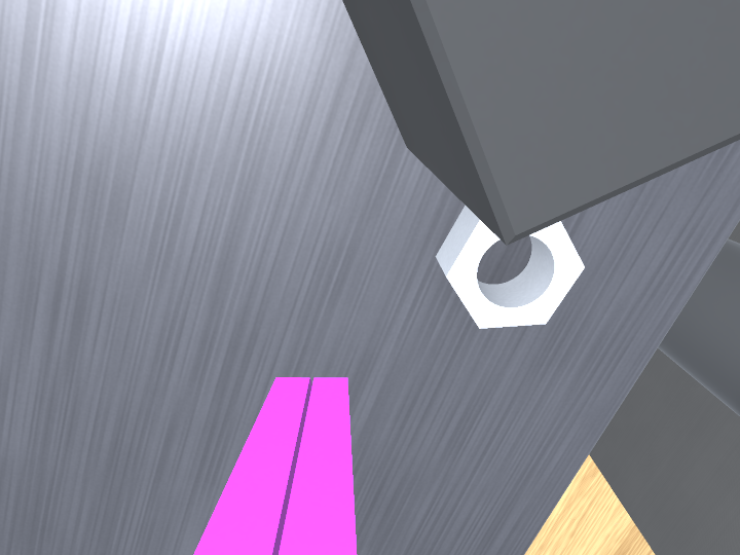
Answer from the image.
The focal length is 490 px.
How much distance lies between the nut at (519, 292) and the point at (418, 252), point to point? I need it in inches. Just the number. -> 1.0
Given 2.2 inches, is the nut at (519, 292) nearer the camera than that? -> No.
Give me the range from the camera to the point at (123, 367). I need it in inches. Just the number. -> 4.8
